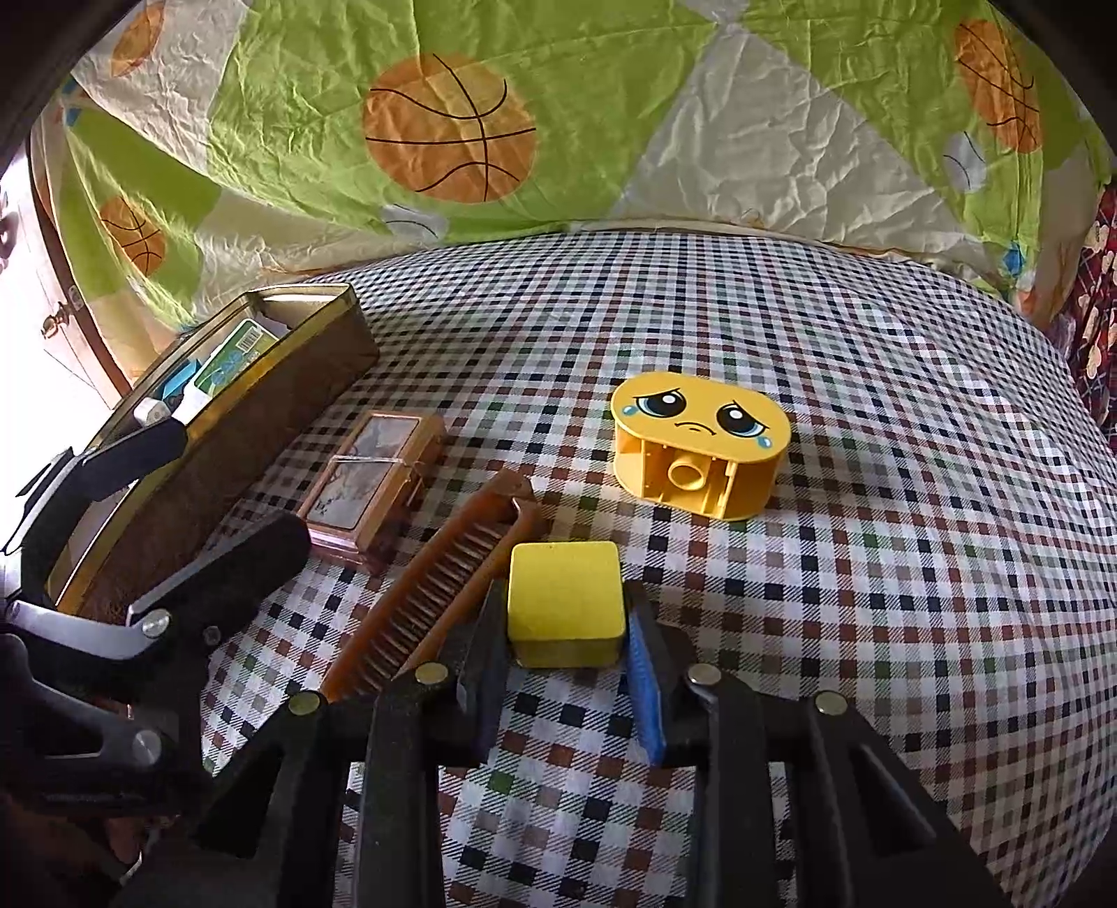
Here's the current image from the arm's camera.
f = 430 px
What are the camera-frame x, y, z coordinates of the brown comb, in meters? The axes are x right, y down, z forward.

[-0.037, 0.032, 0.126]

